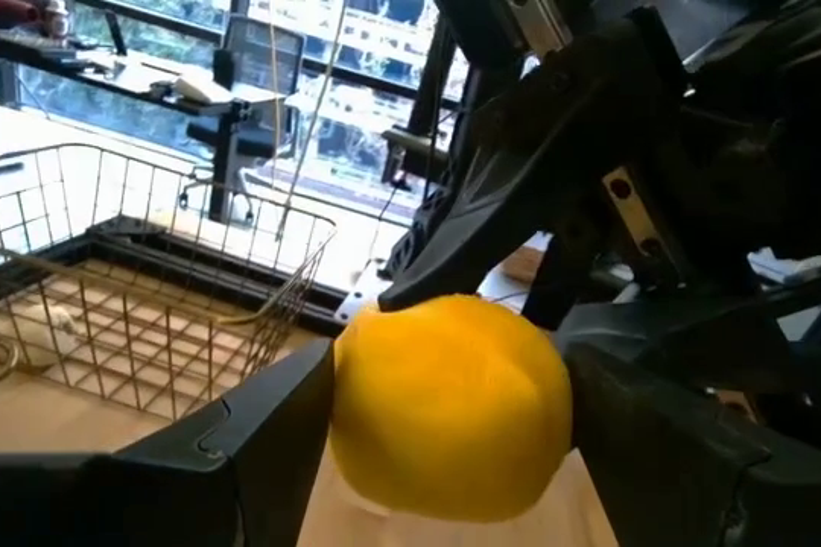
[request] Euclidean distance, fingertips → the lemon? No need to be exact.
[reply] approx 0.02 m
